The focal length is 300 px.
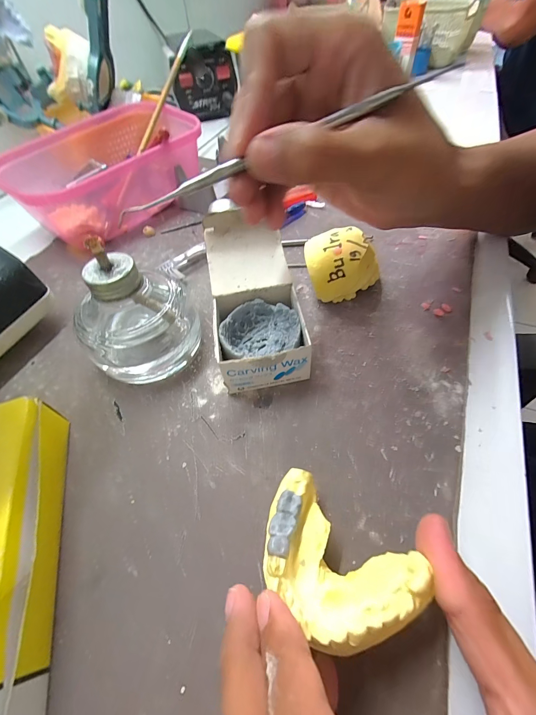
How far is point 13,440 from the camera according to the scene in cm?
14.5

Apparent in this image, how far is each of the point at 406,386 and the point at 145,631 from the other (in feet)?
0.593

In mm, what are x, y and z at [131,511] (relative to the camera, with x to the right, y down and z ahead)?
(-70, 79, 154)

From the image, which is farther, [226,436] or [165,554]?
[226,436]

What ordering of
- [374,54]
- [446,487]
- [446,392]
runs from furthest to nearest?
1. [446,392]
2. [446,487]
3. [374,54]

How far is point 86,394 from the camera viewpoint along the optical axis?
19.9 centimetres

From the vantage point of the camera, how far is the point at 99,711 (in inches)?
4.45

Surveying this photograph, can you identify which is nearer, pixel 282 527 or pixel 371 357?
pixel 282 527

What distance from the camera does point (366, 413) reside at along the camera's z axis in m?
0.178

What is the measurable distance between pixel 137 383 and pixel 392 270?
0.218 m

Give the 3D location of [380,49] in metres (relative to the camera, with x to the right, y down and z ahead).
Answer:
(0.046, -0.127, 0.123)

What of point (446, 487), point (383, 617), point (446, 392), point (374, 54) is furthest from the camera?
point (446, 392)

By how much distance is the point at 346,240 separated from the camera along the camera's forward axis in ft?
0.726

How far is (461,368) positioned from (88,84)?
46.1 cm

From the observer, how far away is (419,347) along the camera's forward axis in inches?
8.00

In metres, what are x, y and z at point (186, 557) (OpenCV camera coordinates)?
(-0.039, 0.094, 0.141)

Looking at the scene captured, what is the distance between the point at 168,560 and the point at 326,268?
19.9cm

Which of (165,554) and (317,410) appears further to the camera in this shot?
(317,410)

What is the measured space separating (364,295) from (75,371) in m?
0.221

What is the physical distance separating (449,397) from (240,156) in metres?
0.172

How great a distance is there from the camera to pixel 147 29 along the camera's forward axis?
1.716 feet

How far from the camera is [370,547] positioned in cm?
13.9

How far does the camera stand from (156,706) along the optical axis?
0.114 meters
